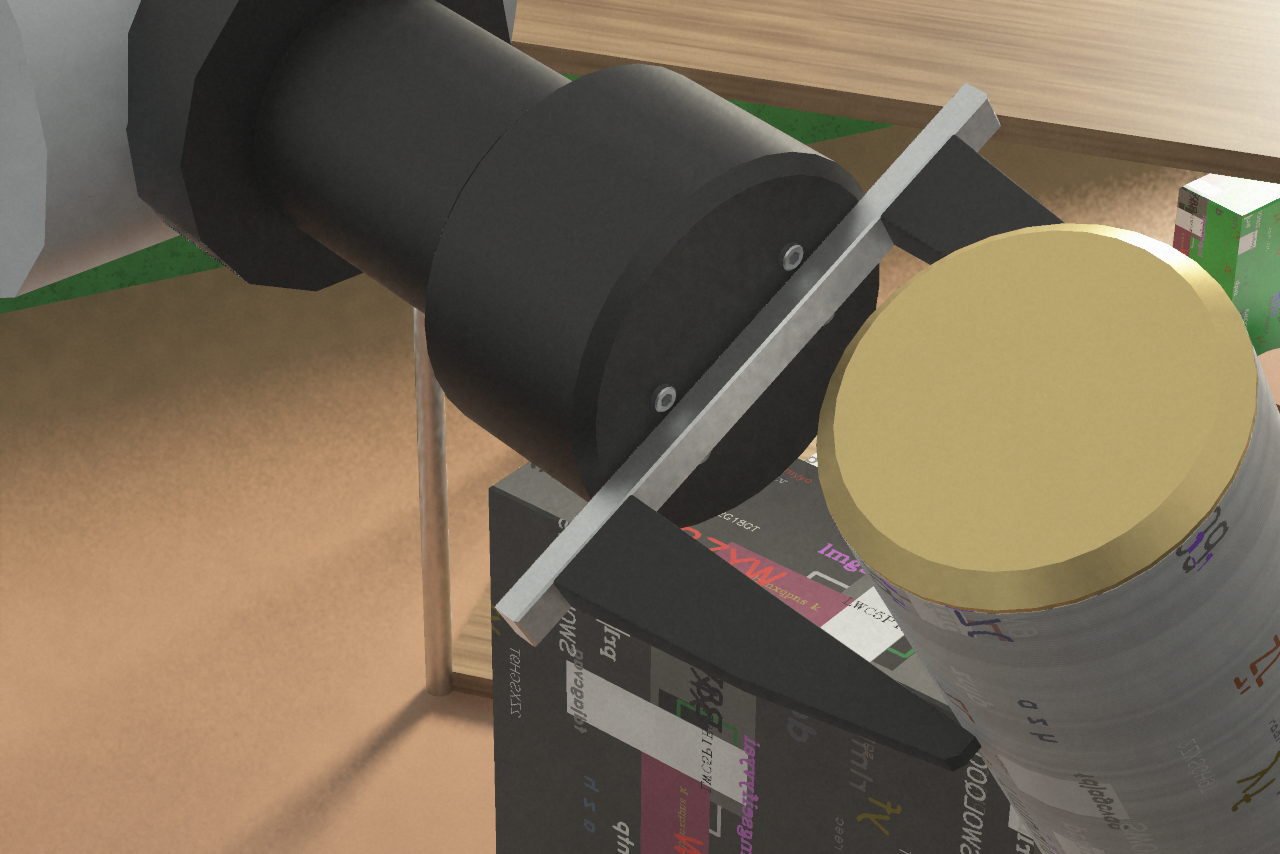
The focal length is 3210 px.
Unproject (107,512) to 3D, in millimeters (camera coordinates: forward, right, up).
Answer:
(1132, -187, -30)

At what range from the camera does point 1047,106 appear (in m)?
0.880

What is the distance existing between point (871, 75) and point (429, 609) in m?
0.243

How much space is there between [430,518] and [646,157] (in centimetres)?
46.7

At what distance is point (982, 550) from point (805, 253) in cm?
12.3

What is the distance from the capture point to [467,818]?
3.265 ft

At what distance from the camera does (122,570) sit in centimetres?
110.3

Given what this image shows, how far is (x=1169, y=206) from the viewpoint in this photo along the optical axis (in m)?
1.321

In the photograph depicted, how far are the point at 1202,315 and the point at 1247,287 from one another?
0.703 meters

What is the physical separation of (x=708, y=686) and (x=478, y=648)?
11.26 inches

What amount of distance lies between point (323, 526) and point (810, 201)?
0.587 meters

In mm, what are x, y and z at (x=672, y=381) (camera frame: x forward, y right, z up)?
(557, 6, 8)

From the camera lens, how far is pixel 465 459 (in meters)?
1.161

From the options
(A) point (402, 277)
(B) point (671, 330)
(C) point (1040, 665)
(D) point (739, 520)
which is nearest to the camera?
(C) point (1040, 665)

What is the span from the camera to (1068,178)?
4.397 ft

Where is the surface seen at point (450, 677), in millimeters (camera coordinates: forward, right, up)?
(1044, -62, -81)

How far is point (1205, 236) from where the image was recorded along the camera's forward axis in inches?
45.13

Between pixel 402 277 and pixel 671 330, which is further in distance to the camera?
pixel 402 277

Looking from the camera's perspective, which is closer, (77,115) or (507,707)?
(77,115)

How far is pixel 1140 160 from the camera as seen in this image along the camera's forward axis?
34.26 inches

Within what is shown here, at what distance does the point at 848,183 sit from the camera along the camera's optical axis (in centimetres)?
56.7

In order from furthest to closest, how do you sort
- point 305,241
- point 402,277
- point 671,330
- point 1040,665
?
point 305,241, point 402,277, point 671,330, point 1040,665
